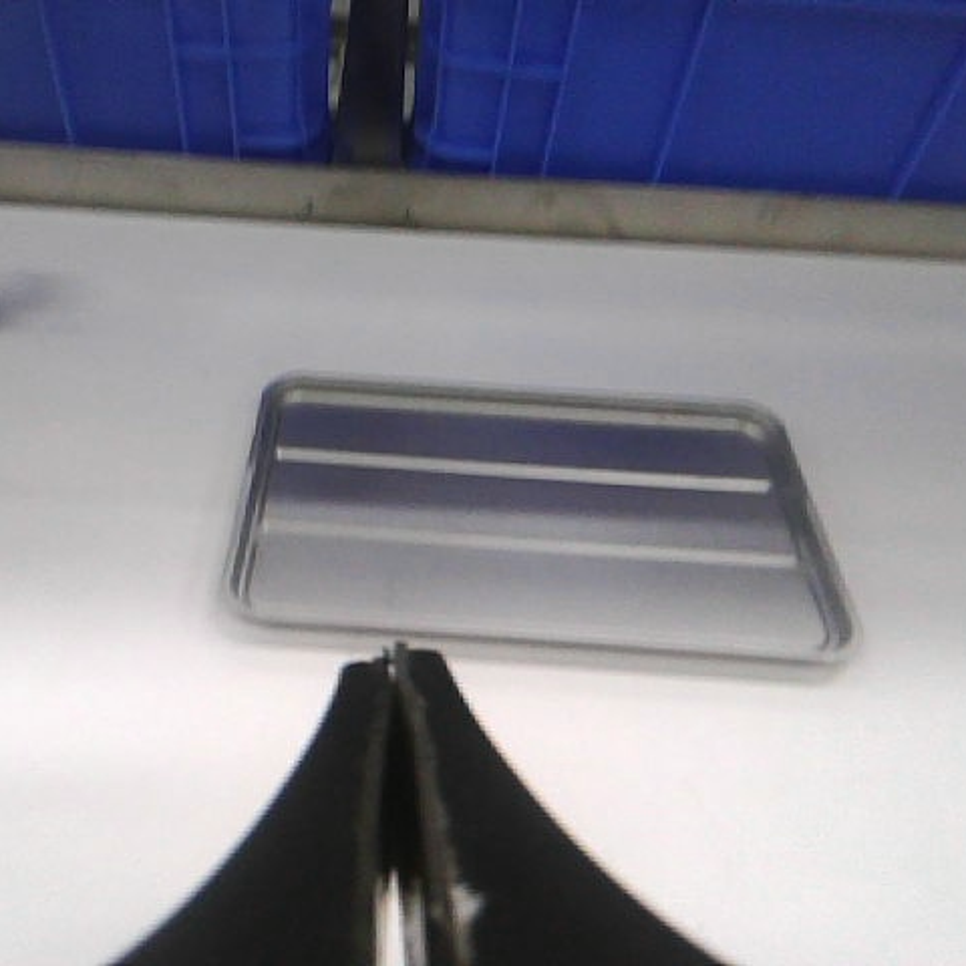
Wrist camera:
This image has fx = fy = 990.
length estimate for the grey tray located at column 415, row 512 (centimeters) ... 23.5
